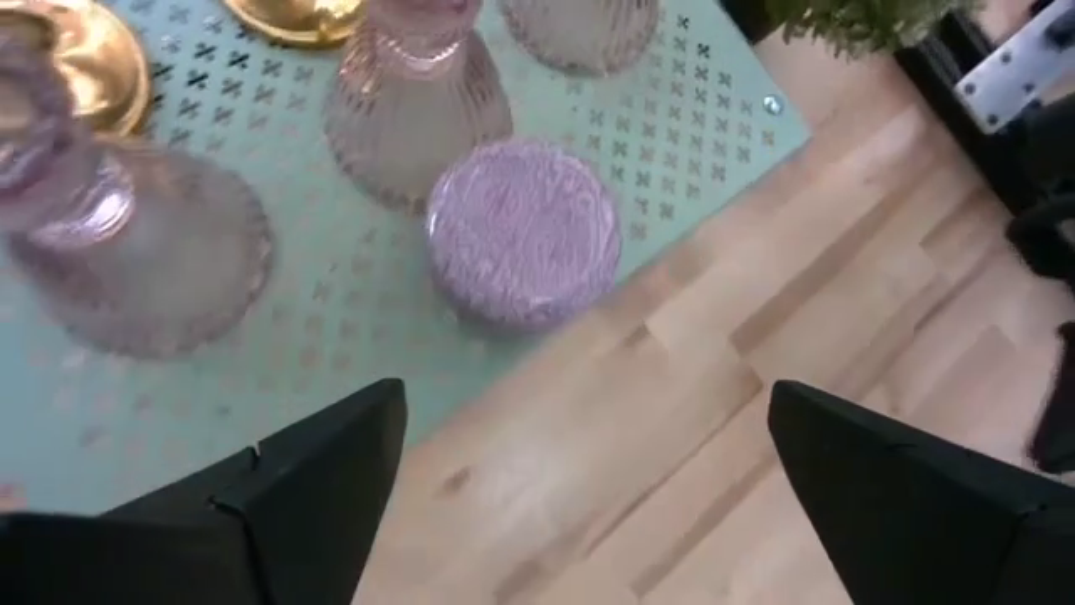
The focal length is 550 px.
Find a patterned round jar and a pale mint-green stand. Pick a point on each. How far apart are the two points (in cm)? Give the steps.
Patterned round jar: at (521, 220), depth ≈ 16.3 cm
Pale mint-green stand: at (113, 422), depth ≈ 17.2 cm
Difference across the image ≈ 14.5 cm
Depth difference = 17.2 − 16.3 = 0.9 cm
Straight-line distance = √(difference across the image² + depth difference²) = √(14.5² + 0.9²) = 14.5 cm
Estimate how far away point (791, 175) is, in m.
0.415
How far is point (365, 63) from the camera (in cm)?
16.8
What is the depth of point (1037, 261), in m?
0.287
